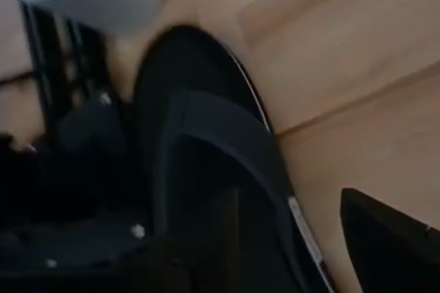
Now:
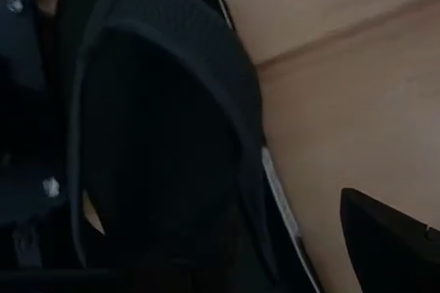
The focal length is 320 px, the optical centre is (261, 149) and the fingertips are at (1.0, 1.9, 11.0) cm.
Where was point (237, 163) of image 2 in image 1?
[274, 214]
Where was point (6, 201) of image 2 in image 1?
[104, 243]
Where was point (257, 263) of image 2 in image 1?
[292, 284]
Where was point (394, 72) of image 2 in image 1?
[387, 134]
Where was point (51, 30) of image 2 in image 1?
[129, 112]
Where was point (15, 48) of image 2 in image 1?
[107, 130]
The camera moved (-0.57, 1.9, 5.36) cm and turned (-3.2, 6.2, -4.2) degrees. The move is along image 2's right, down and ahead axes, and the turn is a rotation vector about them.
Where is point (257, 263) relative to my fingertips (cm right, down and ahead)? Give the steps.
In image 1: (292, 284)
Lens distortion: small
Without the rotation = (292, 284) rotated by (3.2, -6.2, 4.2) degrees = (248, 264)
Parallax in x = 248 - 257 = -9 px, too small to triangulate
Estimated depth: about 14.9 cm
Right of the camera = (x - centre x) * depth / focal length = (257 - 261) * 14.9 / 320 = -0.2 cm
Down from the camera = (y - centre y) * depth / focal length = (263 - 149) * 14.9 / 320 = 5.3 cm
From the fingertips = (right, down, depth) - fingertips = (-0.2, 5.3, 14.9) - (1.0, 1.9, 11.0) = (-1.2, 3.4, 3.9) cm
Between the fingers? no
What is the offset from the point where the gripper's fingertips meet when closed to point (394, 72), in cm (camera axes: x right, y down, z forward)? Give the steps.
In image 1: (387, 134)
Lens distortion: small
Without the rotation = (387, 134) rotated by (3.2, -6.2, 4.2) degrees = (350, 125)
Parallax in y = 125 - 72 = 53 px
Pixels from centre = 125 - 149 = -24 px
Depth = (focal length * move down - pixels from centre * move ahead) / parallax = (320 * 1.9 - (-24) * 5.36) / 53 = (608 - (-128.64)) / 53 = 736.64 / 53 = 13.9 cm
Right of the camera = (x - centre x) * depth / focal length = (394 - 261) * 13.9 / 320 = 5.8 cm
Down from the camera = (y - centre y) * depth / focal length = (72 - 149) * 13.9 / 320 = -3.3 cm
From the fingertips = (right, down, depth) - fingertips = (5.8, -3.3, 13.9) - (1.0, 1.9, 11.0) = (4.8, -5.2, 2.9) cm
Between the fingers? no
